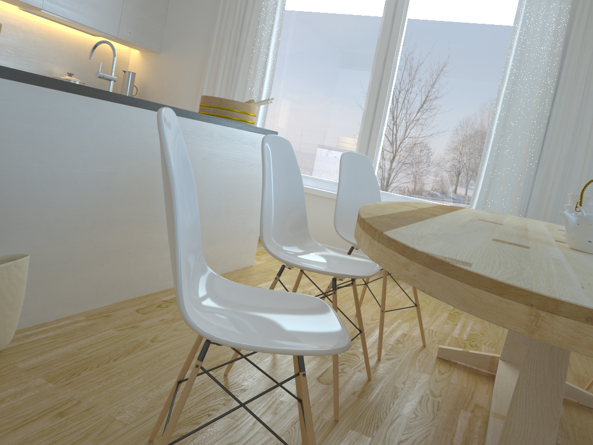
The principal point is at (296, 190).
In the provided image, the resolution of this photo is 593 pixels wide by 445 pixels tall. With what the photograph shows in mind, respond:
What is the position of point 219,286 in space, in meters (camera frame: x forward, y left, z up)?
(1.34, 0.20, -0.25)

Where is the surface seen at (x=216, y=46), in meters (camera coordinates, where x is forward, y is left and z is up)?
(4.89, 0.76, 1.37)

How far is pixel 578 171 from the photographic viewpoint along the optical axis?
11.9ft

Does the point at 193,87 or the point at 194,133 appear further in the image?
the point at 193,87

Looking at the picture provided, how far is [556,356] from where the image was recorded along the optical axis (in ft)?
3.70

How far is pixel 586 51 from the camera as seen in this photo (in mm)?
3621

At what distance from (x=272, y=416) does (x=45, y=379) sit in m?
0.73

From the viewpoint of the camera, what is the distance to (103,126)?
2108 millimetres

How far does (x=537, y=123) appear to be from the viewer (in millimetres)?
3714

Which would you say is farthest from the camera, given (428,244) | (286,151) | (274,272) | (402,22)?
(402,22)

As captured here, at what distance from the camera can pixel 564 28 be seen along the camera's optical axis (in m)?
3.66

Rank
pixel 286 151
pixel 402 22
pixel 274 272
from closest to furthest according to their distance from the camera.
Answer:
pixel 286 151 → pixel 274 272 → pixel 402 22

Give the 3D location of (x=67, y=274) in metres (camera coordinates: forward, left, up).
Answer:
(2.09, 0.94, -0.35)

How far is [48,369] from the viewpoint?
169cm

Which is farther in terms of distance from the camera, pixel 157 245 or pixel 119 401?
pixel 157 245

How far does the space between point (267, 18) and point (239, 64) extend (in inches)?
18.9

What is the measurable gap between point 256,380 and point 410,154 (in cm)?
282

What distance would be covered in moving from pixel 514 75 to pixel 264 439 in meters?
3.30

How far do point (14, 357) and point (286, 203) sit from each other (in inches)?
43.4

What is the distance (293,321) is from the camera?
1.24 metres

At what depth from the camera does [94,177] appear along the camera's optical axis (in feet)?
6.96

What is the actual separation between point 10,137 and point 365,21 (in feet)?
11.1

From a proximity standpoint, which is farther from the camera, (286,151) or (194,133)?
(194,133)
